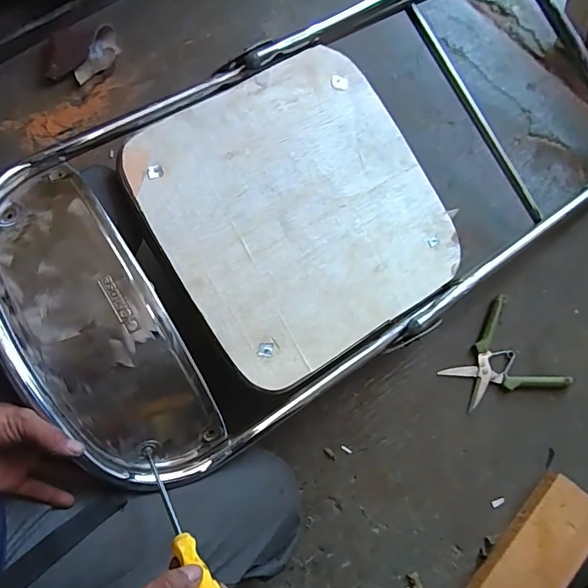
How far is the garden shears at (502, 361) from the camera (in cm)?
66.6
